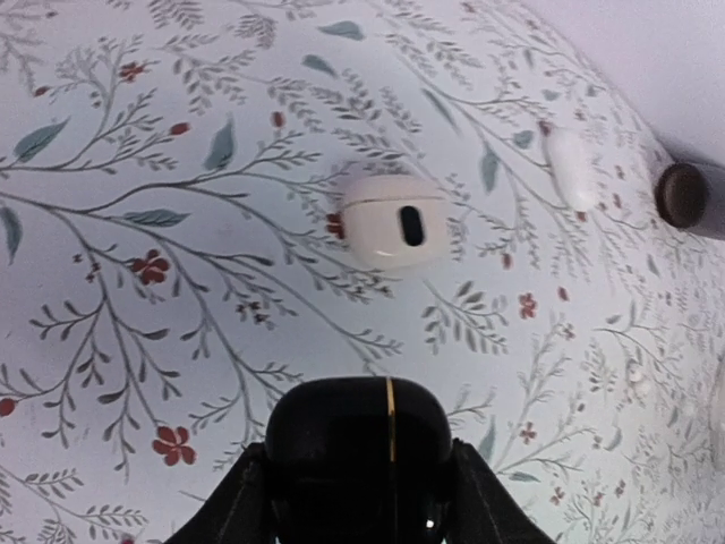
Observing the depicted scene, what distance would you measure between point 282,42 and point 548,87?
0.24m

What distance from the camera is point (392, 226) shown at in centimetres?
17.0

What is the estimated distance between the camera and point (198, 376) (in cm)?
14.7

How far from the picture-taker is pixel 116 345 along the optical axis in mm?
136

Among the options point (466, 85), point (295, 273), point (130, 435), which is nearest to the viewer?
point (130, 435)

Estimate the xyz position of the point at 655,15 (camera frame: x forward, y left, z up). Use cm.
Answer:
(26.1, -31.0, 26.4)

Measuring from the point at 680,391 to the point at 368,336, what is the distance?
372 millimetres

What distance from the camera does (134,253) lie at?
0.15 metres

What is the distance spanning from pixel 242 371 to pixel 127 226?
0.266 feet

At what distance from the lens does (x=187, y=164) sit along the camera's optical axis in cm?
16.3

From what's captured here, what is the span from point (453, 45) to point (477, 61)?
2.3cm

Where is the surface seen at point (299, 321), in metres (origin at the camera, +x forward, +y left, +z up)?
(0.169, 0.026, -0.024)

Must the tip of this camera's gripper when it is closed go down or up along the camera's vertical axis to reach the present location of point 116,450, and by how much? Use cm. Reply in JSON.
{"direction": "down", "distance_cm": 2.4}

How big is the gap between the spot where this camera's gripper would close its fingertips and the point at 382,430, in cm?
2.6

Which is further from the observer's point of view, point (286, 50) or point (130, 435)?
point (286, 50)

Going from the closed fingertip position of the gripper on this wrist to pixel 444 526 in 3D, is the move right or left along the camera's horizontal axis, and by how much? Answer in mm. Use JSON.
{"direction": "right", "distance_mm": 20}

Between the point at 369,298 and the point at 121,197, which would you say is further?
the point at 369,298

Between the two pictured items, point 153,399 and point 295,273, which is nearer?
point 153,399

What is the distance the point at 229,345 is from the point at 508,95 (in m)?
0.26

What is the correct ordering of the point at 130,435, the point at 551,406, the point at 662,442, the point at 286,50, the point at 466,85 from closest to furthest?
the point at 130,435, the point at 286,50, the point at 551,406, the point at 466,85, the point at 662,442

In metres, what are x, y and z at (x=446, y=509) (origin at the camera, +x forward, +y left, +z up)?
(0.075, -0.020, -0.056)

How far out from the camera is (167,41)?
0.17 metres

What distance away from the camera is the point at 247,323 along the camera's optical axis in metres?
0.16

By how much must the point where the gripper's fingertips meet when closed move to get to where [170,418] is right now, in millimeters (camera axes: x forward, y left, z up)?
(45, 78, -11)

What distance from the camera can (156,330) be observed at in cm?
14.4

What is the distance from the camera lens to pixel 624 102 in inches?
14.46

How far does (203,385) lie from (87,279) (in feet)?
0.22
